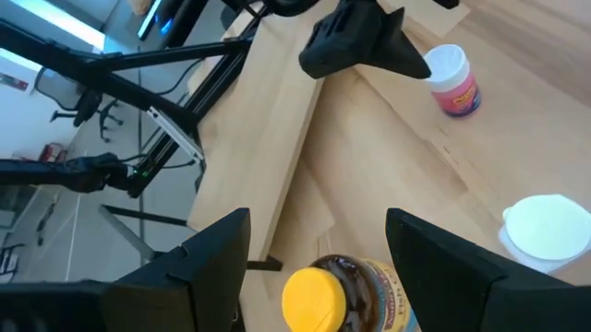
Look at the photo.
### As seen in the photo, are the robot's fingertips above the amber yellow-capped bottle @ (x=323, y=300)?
Yes.

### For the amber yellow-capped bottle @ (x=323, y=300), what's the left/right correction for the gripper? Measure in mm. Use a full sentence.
The lateral offset of the amber yellow-capped bottle @ (x=323, y=300) from the gripper fingertips is 9 mm right.

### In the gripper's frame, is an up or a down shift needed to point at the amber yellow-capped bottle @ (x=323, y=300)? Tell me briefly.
The gripper should go down.

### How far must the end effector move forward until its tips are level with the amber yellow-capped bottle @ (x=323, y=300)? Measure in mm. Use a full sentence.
Moving straight along its axis, the tool tip reaches the level of the amber yellow-capped bottle @ (x=323, y=300) after 59 mm.

